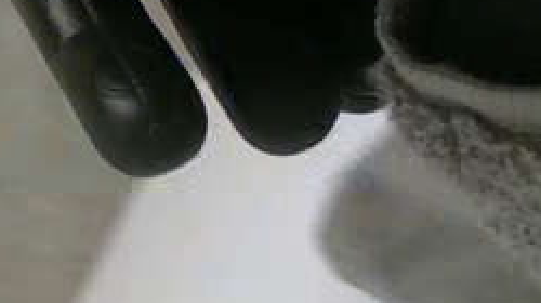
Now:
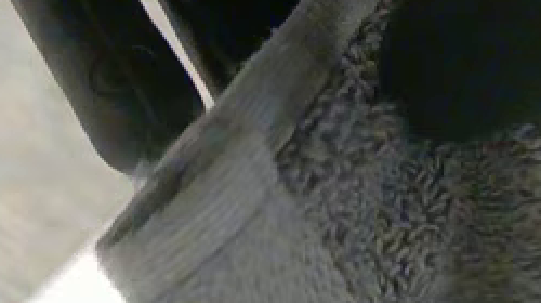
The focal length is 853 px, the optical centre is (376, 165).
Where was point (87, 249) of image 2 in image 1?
[125, 213]
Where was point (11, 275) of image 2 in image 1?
[71, 254]
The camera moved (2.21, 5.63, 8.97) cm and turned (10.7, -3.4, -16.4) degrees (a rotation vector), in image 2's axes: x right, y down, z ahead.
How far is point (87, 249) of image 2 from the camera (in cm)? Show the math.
Same point in image 1: (125, 213)
Lens distortion: small
With the camera's turn undone = (125, 213) rotated by (-10.7, 3.4, 16.4) degrees = (148, 305)
Disparity in x = 148 − 87 = 61 px
Pixels from centre = 148 − 376 = -228 px
Depth = (focal length × move right − pixels from centre × move ahead) ÷ disparity = (853 × 2.21 − (-228) × 8.97) ÷ 61 = (1885.13 − (-2045.16)) ÷ 61 = 3930.29 ÷ 61 = 64.4 cm
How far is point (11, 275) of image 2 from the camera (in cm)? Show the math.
Same point in image 1: (71, 254)
Lens distortion: small
With the camera's turn undone = (71, 254) rotated by (-10.7, 3.4, 16.4) degrees = (83, 329)
Disparity in x = 83 − 11 = 72 px
Pixels from centre = 83 − 376 = -293 px
Depth = (focal length × move right − pixels from centre × move ahead) ÷ disparity = (853 × 2.21 − (-293) × 8.97) ÷ 72 = (1885.13 − (-2628.21)) ÷ 72 = 4513.34 ÷ 72 = 62.7 cm
